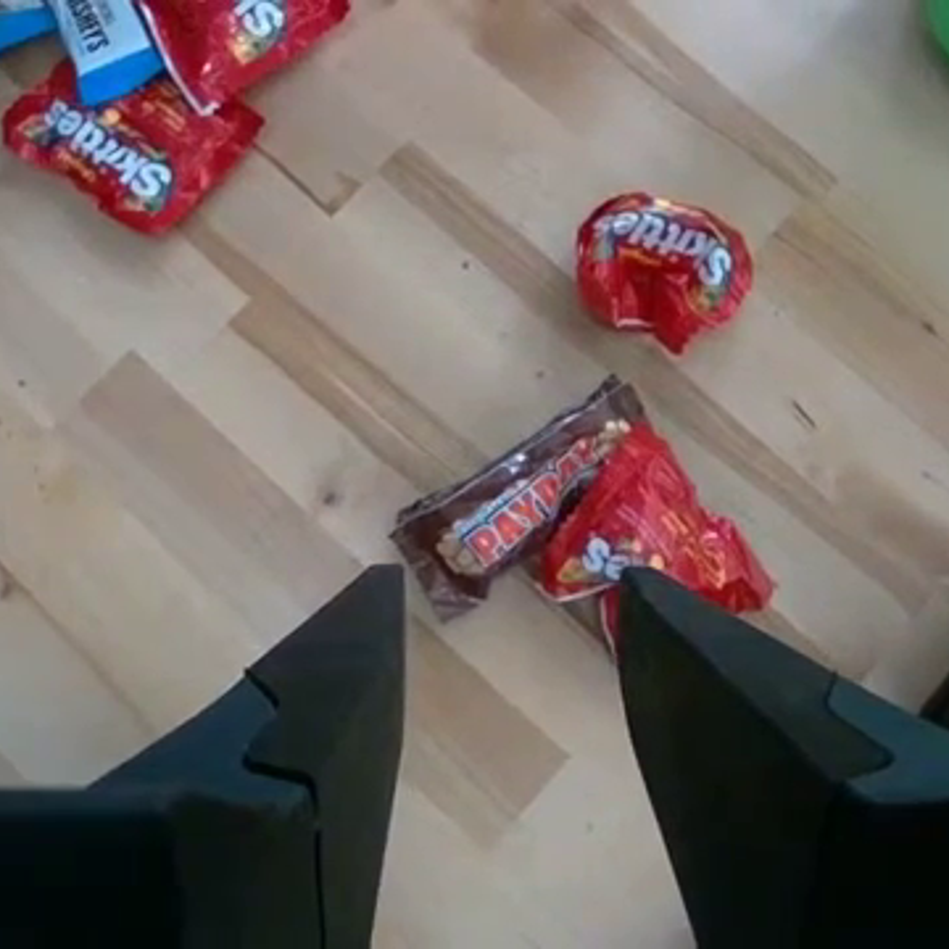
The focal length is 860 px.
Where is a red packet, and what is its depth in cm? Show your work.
Pixel: (143, 154)
Endpoints: (87, 191), (158, 80)
Apparent span = √((158 − 87)² + (191 − 80)²) = 132 px
Actual span ≈ 5.1 cm
Depth = focal length × actual span ÷ apparent span = 860 × 5.1 ÷ 132 = 33.2 cm
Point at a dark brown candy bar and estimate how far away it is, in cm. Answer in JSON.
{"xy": [475, 525], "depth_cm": 29.1}
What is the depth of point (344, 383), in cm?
31.9
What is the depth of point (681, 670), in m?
0.083
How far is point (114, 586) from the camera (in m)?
0.308
